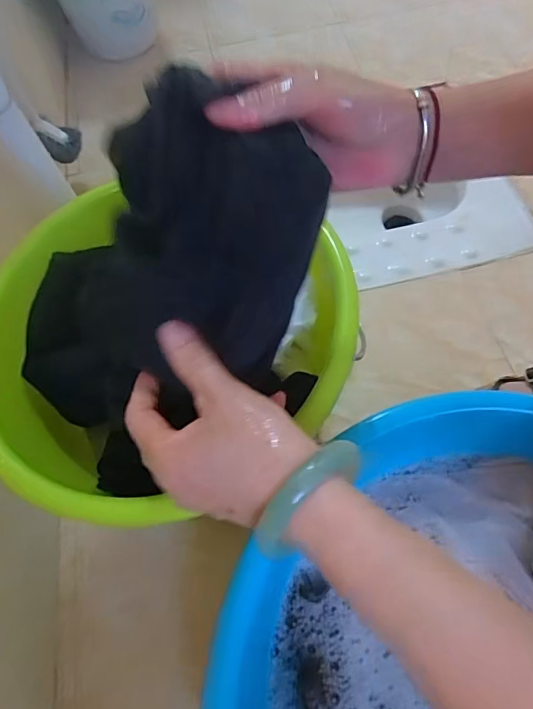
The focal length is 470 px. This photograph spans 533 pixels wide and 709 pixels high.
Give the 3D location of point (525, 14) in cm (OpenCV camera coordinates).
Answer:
(58.2, -76.6, 95.1)

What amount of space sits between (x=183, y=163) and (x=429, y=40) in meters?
0.984

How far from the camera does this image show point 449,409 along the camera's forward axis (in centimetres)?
47.1

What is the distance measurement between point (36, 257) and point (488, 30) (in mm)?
1057

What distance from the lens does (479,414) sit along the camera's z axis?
47.4cm

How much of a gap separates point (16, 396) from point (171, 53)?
873mm

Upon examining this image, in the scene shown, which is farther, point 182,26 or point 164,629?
point 182,26

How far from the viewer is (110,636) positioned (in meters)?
0.586

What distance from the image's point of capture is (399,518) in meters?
0.524

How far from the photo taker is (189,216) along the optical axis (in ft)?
0.833

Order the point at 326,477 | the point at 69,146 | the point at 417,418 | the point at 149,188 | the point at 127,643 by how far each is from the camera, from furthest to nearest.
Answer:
the point at 69,146 → the point at 127,643 → the point at 417,418 → the point at 149,188 → the point at 326,477

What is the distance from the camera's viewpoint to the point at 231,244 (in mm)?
260

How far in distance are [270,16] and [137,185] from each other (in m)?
1.034

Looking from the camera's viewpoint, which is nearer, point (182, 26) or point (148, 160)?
point (148, 160)

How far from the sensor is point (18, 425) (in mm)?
437

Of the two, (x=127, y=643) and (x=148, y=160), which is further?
(x=127, y=643)

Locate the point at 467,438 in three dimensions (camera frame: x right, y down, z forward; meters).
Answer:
(0.214, 0.087, 0.509)

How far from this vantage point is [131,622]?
0.601m

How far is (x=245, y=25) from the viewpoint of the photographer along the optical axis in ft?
3.361

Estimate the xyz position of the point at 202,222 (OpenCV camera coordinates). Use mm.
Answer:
(-35, -73, 255)

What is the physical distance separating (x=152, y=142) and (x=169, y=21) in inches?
39.00

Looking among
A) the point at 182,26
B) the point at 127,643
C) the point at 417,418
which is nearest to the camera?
the point at 417,418

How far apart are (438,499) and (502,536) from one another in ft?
0.225
